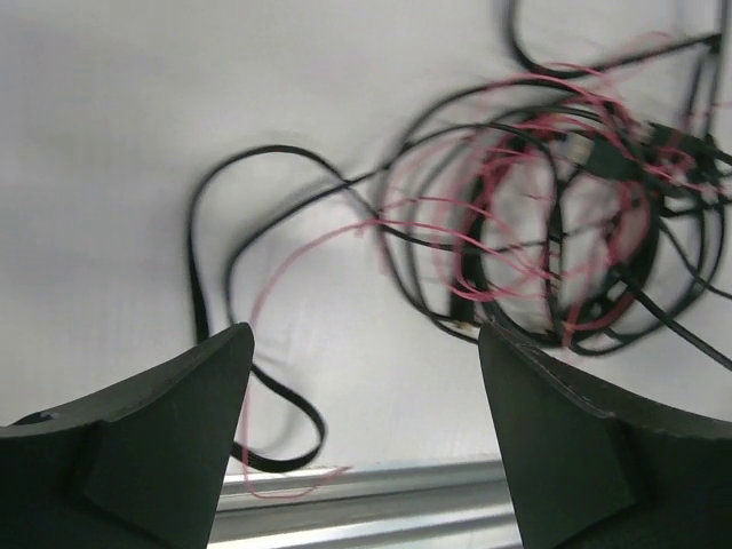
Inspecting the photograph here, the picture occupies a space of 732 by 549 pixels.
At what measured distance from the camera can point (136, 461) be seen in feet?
0.26

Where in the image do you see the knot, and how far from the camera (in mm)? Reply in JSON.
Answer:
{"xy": [549, 217], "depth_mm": 260}

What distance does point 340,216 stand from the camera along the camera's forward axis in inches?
8.63

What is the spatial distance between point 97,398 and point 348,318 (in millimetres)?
155

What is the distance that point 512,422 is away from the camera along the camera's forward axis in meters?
0.12

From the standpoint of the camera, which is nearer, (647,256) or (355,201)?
(355,201)

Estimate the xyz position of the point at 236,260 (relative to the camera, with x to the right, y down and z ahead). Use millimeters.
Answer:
(-56, -14, 209)

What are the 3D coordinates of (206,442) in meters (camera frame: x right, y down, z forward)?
(-0.037, 0.037, 0.110)

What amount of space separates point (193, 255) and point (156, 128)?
0.180 ft

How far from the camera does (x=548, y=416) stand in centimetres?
9.2

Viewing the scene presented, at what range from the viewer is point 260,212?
20.6cm

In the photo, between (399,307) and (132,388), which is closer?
(132,388)

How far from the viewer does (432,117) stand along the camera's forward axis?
221 mm

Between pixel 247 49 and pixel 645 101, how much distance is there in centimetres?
23.6

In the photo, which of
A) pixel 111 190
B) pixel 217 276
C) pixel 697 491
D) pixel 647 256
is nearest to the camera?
pixel 697 491

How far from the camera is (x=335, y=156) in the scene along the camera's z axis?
210mm

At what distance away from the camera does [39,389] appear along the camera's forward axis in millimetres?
197

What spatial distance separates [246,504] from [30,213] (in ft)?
0.59
